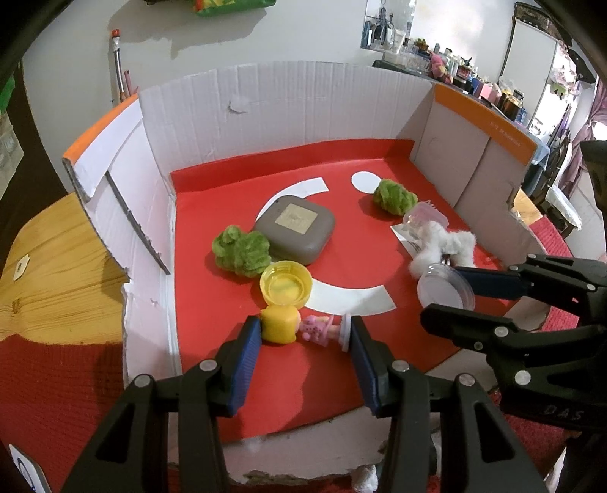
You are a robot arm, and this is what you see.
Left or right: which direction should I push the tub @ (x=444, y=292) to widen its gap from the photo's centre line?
Right
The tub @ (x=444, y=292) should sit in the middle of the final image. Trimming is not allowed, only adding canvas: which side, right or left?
Right
